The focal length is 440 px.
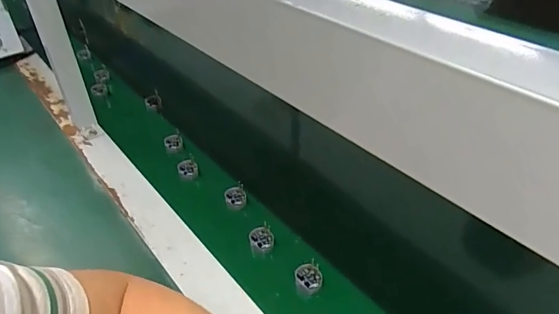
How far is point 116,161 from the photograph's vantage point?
0.612 metres

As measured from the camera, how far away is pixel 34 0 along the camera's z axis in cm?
56.3

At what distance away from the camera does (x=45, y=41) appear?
1.994 ft

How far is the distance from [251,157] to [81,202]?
1202 millimetres

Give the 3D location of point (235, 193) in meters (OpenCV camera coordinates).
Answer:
(-0.055, 0.046, 0.554)

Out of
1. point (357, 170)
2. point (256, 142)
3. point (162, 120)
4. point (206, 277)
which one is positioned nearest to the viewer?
point (206, 277)

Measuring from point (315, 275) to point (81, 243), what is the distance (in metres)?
0.284

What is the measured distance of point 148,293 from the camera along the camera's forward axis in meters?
0.364

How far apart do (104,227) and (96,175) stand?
0.090 meters

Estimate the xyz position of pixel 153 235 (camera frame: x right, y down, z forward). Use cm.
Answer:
(-14.4, 8.9, 50.3)

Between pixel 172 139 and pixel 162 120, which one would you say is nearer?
pixel 172 139

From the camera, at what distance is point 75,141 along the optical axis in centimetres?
66.9

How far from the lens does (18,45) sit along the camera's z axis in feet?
2.884

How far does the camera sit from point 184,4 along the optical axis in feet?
1.078

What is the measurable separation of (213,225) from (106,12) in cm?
156.1

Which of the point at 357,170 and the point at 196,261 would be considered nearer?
the point at 196,261

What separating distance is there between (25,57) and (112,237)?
0.552 meters

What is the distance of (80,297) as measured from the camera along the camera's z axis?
1.030ft

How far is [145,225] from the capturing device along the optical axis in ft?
1.695

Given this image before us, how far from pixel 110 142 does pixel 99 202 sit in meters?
0.130

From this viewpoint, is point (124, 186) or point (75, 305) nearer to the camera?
point (75, 305)

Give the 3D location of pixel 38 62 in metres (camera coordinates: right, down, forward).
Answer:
(-0.477, -0.188, 0.877)

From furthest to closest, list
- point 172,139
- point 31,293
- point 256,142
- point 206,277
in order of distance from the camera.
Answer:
1. point 256,142
2. point 172,139
3. point 206,277
4. point 31,293
